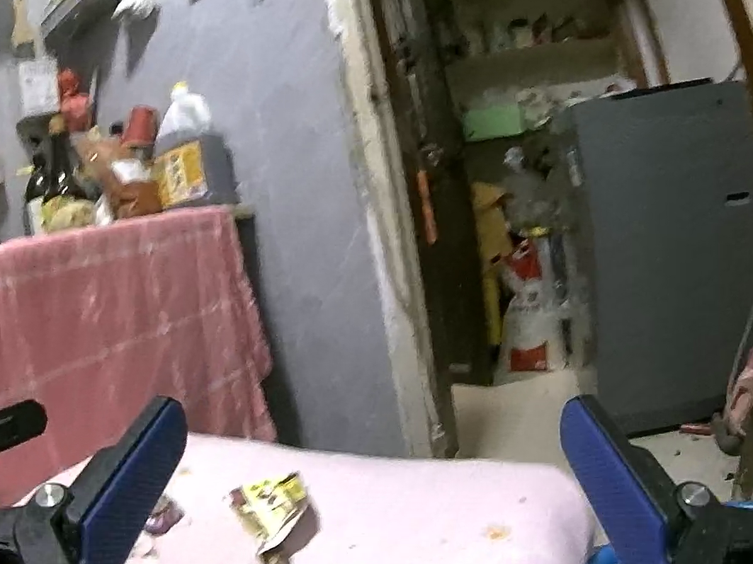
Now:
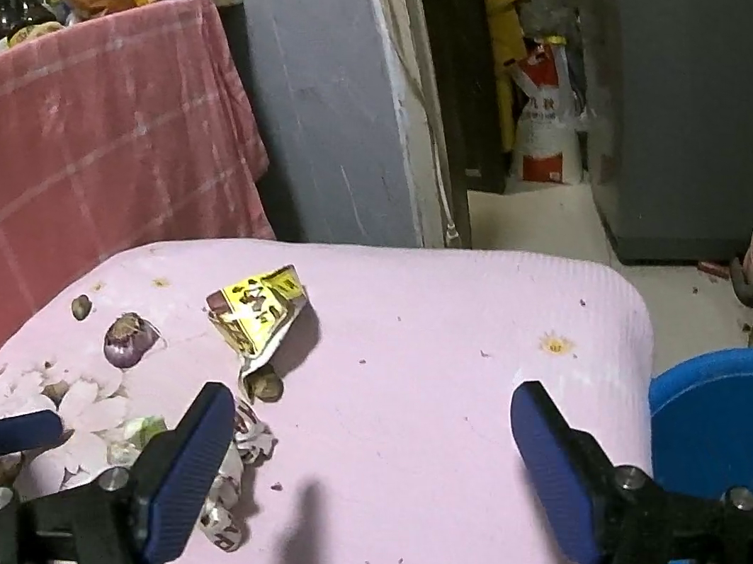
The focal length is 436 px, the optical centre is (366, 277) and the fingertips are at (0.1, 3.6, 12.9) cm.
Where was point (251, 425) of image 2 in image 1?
out of view
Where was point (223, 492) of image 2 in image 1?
out of view
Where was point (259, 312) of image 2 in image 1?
[272, 506]
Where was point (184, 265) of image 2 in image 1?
[201, 457]
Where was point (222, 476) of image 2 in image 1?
out of view
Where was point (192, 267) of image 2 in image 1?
[208, 459]
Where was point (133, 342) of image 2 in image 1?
[163, 516]
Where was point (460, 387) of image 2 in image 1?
out of view
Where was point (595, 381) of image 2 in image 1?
[525, 557]
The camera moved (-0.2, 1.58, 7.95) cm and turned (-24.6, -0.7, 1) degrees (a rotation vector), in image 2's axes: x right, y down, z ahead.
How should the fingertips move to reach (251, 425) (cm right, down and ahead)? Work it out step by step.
In image 1: out of view, so can't triangulate
Depth by eye: about 17.1 cm
Right of the camera: about -4.9 cm
Down from the camera: about 6.2 cm
From the fingertips = (right, down, depth) - fingertips = (-4.9, 6.2, 17.1) - (0.1, 3.6, 12.9) = (-5.0, 2.6, 4.2) cm
Between the fingers? no
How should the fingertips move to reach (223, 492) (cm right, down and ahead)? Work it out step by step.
In image 1: out of view, so can't triangulate
Depth by eye: about 13.7 cm
Right of the camera: about -5.2 cm
Down from the camera: about 7.7 cm
From the fingertips = (right, down, depth) - fingertips = (-5.2, 7.7, 13.7) - (0.1, 3.6, 12.9) = (-5.3, 4.1, 0.8) cm
Between the fingers? no
